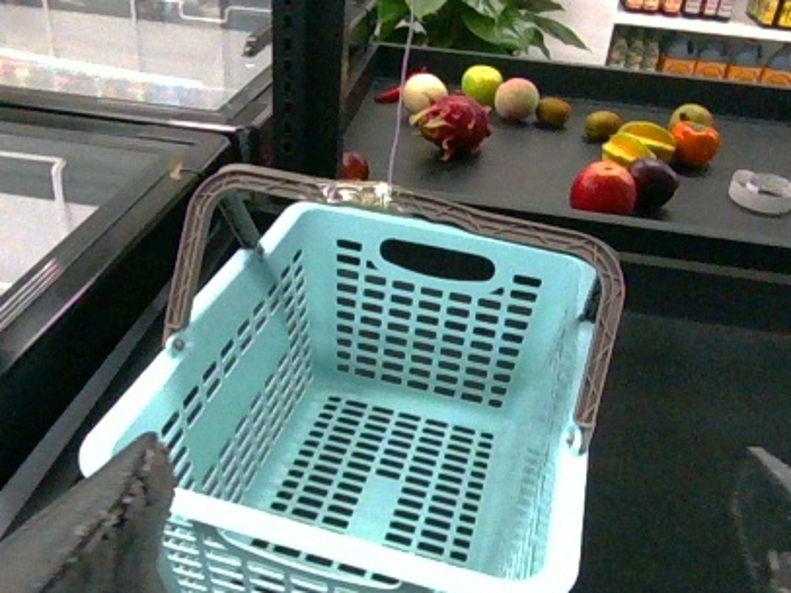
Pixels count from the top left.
What would you say the width of the dragon fruit at (x=454, y=121) is?
Answer: Close to 0.10 metres.
Please compute the straight-line distance between the dragon fruit at (x=454, y=121) and the red apple at (x=604, y=190).
Answer: Straight line: 0.29 metres.
